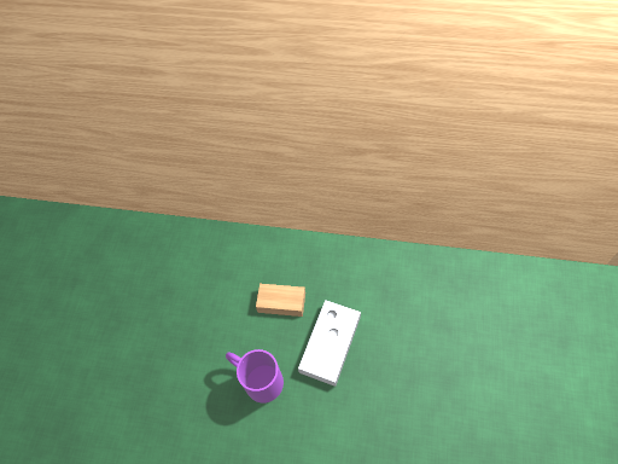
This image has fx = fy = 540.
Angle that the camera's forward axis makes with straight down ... 30°
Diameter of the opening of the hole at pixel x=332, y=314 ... 0.7 inches
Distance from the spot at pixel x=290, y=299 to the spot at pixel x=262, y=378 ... 5.7 inches
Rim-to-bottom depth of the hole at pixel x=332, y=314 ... 0.4 inches
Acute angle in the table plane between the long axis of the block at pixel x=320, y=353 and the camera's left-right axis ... 69°
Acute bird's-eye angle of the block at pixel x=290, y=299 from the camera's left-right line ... 7°
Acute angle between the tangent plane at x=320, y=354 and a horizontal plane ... 0°
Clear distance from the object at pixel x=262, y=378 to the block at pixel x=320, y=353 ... 1.1 inches
